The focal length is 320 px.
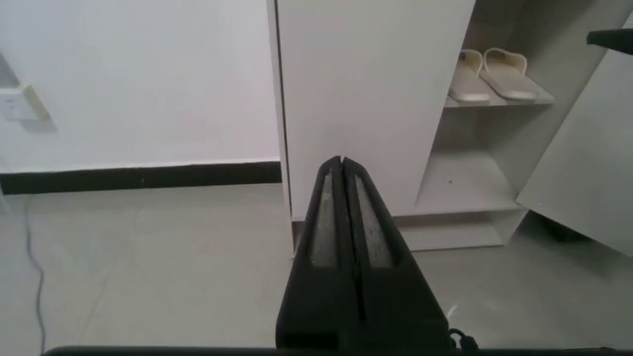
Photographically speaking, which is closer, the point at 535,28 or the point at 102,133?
the point at 535,28

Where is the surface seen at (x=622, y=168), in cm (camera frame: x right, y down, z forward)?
(54.0, -2.4, 55.3)

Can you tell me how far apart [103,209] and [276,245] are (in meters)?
0.503

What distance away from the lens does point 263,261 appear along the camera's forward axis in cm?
78.2

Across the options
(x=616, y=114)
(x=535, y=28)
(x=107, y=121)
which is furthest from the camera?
(x=107, y=121)

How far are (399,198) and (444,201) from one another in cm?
13.8

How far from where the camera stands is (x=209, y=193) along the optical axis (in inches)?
36.33

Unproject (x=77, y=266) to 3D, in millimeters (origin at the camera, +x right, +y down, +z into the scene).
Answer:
(-574, 203, 764)

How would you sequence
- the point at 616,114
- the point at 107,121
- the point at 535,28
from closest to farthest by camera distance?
the point at 616,114 < the point at 535,28 < the point at 107,121

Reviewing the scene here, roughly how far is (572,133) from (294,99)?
0.514 m

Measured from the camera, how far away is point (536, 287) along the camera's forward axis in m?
0.752

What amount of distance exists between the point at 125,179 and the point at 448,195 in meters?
0.871

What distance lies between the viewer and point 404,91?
50.2 cm

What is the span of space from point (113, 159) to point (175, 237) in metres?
0.293

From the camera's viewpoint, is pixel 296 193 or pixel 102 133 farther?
pixel 102 133

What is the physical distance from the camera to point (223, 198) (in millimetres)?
913

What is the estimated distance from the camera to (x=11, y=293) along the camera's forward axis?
717 millimetres

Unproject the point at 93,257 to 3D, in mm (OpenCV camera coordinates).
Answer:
(-546, 185, 781)

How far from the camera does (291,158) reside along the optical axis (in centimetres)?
56.4

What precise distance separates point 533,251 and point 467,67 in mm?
512

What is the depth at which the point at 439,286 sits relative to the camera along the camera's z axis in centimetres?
74.7

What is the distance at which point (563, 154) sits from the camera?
1.991 ft

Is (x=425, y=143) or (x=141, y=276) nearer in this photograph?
(x=425, y=143)
